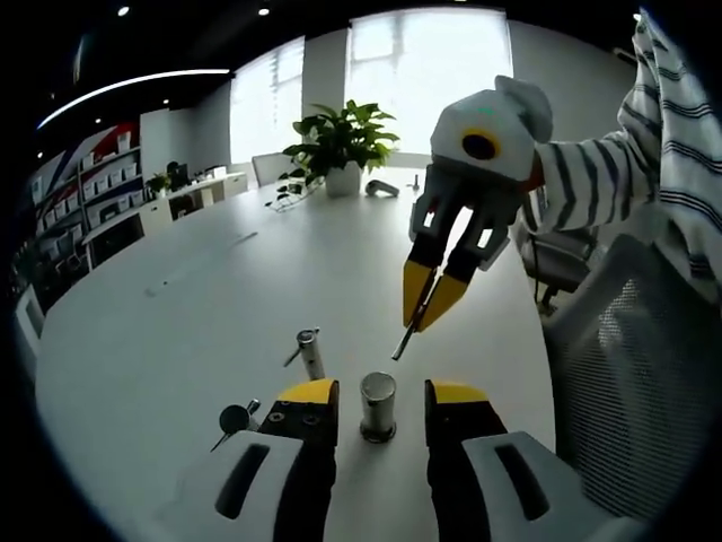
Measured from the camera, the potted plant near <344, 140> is 721 mm away.
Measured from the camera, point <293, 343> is 229 mm away.
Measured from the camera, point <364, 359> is 216 mm away.
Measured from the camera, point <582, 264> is 1053 mm away.
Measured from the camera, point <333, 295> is 305 mm away.
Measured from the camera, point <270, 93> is 2465 mm away.
